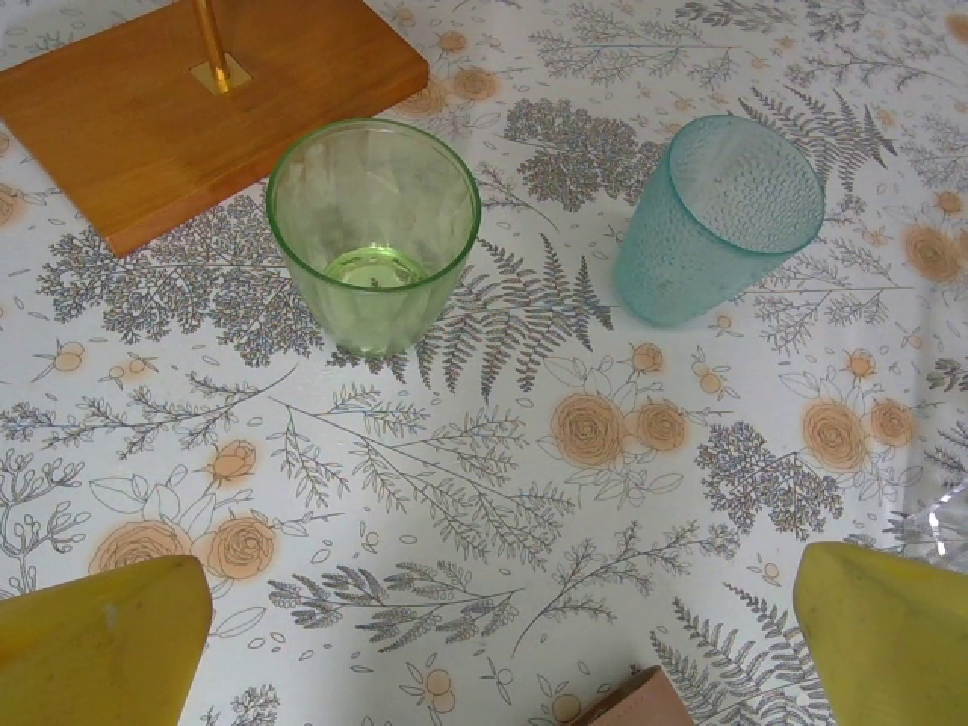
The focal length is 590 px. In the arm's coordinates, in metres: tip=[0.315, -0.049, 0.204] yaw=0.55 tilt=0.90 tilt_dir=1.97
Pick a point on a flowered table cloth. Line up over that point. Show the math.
Flowered table cloth: at (533, 507)
Spot straight below the gripper: (420, 617)
Error right in the image: about 0.054 m
Error up in the image: about 0.049 m
Image right, in the arm's axes = (cos(yaw), sin(yaw)) = (cos(0.55), sin(0.55)) = (0.853, 0.523)
Image up, in the arm's axes = (-sin(yaw), cos(yaw)) = (-0.523, 0.853)
Move = error right * image right + error up * image up = 0.054 * (0.853, 0.523) + 0.049 * (-0.523, 0.853) = (0.020, 0.070) m
New position = tip + move = (0.315, -0.049) + (0.020, 0.070) = (0.335, 0.021) m
Length of the move = sqrt(0.020^2 + 0.070^2) = 0.073 m
Lined up already (within 0.02 m)? 0.073 >= 0.02, so no
